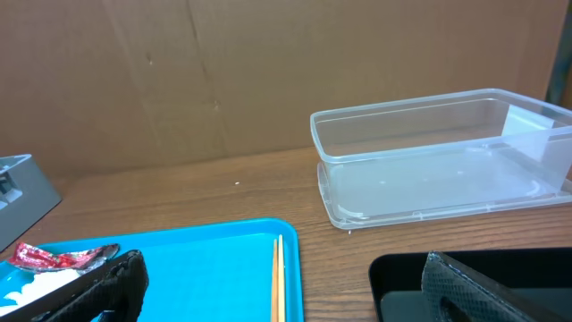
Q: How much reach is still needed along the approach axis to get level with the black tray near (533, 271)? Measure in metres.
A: Roughly 0.122 metres ahead of the tips.
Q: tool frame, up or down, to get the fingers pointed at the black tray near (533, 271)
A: Go down.
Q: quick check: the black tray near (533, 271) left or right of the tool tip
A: It's right for the black tray near (533, 271).
